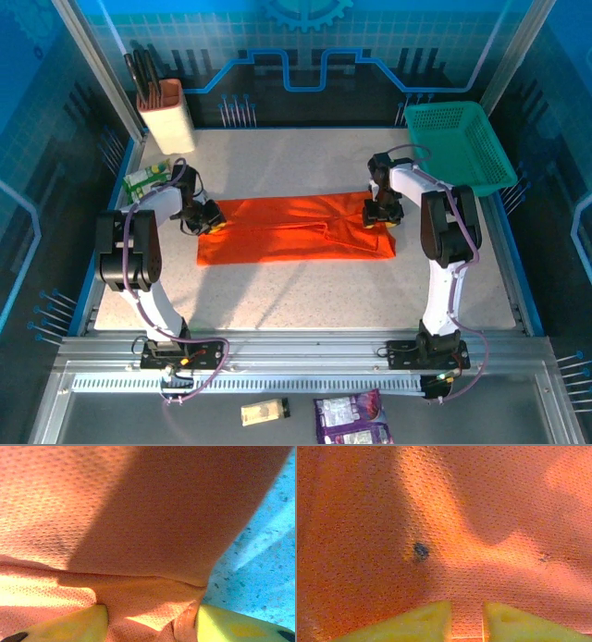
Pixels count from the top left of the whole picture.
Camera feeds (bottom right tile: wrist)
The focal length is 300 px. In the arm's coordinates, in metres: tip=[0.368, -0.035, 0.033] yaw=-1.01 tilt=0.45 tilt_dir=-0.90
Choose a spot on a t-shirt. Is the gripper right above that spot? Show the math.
T-shirt: at (508, 461)
Spot straight below the gripper: (446, 586)
Error right in the image: about 0.025 m
Error up in the image: about 0.041 m
Image right, in the arm's axes = (cos(yaw), sin(yaw)) = (cos(-1.01), sin(-1.01)) = (0.532, -0.847)
Image up, in the arm's axes = (-sin(yaw), cos(yaw)) = (0.847, 0.532)
Move = error right * image right + error up * image up = 0.025 * (0.532, -0.847) + 0.041 * (0.847, 0.532) = (0.048, 0.001) m
Target = tip + move = (0.368, -0.035) + (0.048, 0.001) = (0.416, -0.034) m
Distance to move = sqrt(0.048^2 + 0.001^2) = 0.048 m
Lined up (within 0.02 m)? 0.048 >= 0.02, so no
